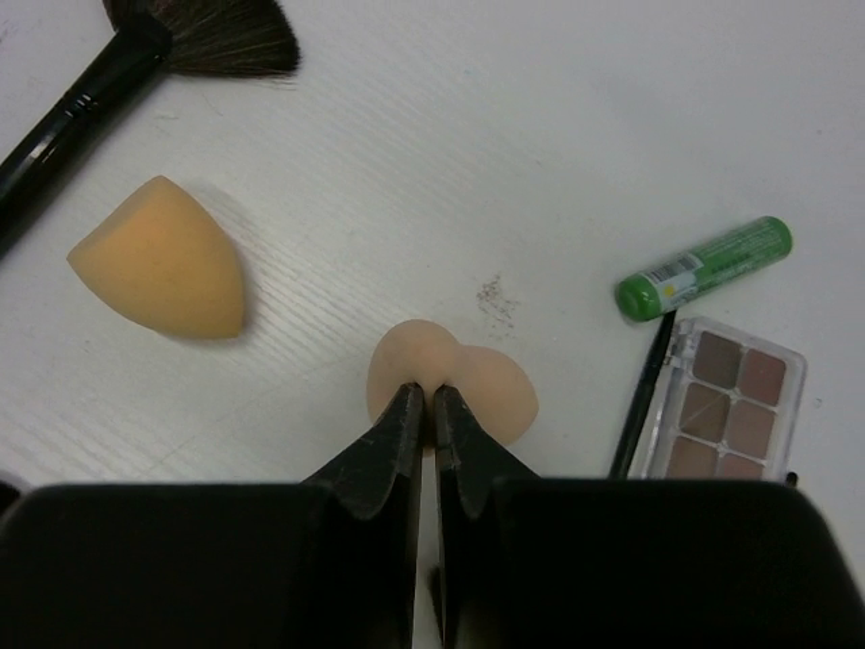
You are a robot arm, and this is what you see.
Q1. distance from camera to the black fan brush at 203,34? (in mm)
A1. Approx. 185 mm

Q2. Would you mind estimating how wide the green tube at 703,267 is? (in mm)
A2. Approx. 17 mm

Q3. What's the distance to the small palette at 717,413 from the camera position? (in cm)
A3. Approx. 20.4 cm

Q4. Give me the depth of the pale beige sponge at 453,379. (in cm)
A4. Approx. 15.3 cm

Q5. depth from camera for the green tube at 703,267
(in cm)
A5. Approx. 19.9 cm

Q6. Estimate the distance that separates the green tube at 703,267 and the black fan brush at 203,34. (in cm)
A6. Approx. 20.0 cm

